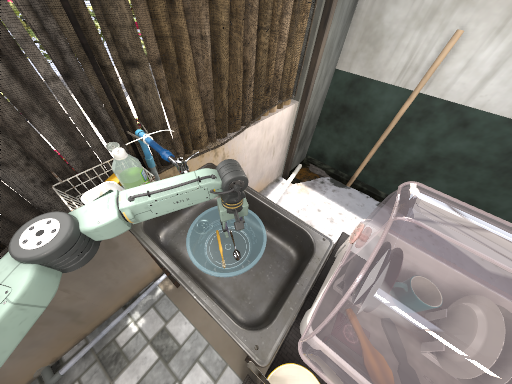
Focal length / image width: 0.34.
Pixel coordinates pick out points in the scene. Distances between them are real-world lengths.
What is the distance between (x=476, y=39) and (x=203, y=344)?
2340mm

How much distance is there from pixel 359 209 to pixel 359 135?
2.288 feet

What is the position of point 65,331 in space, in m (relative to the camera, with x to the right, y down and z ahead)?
(-0.904, 0.662, 0.907)

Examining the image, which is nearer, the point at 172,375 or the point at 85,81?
the point at 85,81

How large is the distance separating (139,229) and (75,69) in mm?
473

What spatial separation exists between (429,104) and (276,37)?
1252 millimetres

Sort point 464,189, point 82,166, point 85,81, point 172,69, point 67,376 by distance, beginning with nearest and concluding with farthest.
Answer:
point 85,81, point 82,166, point 172,69, point 67,376, point 464,189

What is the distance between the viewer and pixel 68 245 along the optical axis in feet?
1.108

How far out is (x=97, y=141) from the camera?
2.008 feet

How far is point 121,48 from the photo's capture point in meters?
0.543

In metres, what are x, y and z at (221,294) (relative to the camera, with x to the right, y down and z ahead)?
(-0.118, 0.350, 0.653)

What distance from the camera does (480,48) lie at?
3.680 ft

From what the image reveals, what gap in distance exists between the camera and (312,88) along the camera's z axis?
1.398m

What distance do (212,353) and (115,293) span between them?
0.617m

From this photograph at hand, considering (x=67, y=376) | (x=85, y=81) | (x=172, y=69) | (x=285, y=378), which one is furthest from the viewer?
(x=67, y=376)

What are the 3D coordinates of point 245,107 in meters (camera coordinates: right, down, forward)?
(-0.057, -0.458, 1.038)

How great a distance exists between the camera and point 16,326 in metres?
0.293

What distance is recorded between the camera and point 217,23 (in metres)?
0.685

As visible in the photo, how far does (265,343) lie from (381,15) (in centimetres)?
194.6

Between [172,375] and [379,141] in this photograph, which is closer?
[172,375]

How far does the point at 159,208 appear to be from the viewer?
42.1cm

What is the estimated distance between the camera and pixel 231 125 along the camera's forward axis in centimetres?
106.1

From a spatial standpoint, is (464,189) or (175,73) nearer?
(175,73)
